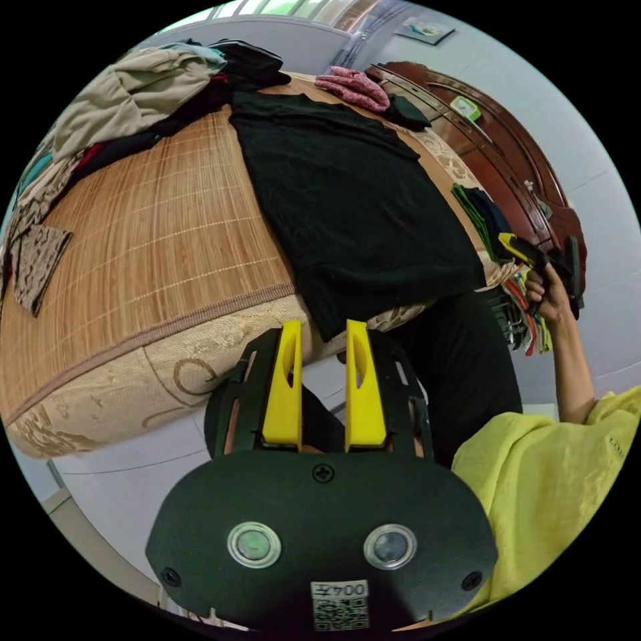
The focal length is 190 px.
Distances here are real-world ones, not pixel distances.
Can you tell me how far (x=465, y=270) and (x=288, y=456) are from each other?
1.748 ft

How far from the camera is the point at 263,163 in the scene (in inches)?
9.04

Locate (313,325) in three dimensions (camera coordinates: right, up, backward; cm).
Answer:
(-1.1, 0.1, -23.1)

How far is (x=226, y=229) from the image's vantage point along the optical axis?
208mm

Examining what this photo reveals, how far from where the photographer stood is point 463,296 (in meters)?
0.389

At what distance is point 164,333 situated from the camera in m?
0.156

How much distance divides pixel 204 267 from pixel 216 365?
0.113m

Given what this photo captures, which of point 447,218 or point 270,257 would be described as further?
point 447,218

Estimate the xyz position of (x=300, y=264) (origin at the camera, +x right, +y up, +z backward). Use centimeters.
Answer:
(-2.8, 7.6, -22.6)

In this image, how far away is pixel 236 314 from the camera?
0.192 meters

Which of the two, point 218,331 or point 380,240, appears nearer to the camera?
point 218,331

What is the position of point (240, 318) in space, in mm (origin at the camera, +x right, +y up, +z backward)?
(-89, 8, -194)

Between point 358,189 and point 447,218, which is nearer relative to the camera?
point 358,189

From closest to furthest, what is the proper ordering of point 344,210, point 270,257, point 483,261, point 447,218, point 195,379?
point 195,379 < point 270,257 < point 344,210 < point 447,218 < point 483,261

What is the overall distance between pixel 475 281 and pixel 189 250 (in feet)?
2.098

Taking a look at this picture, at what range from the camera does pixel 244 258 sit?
209mm

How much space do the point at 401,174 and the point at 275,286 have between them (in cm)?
47.9

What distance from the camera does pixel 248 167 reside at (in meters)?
0.237

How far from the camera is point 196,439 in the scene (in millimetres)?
573

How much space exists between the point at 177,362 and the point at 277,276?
0.152m

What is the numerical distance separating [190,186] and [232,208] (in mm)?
93

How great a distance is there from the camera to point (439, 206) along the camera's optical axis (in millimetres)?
425

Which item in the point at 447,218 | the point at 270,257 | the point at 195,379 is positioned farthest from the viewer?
the point at 447,218
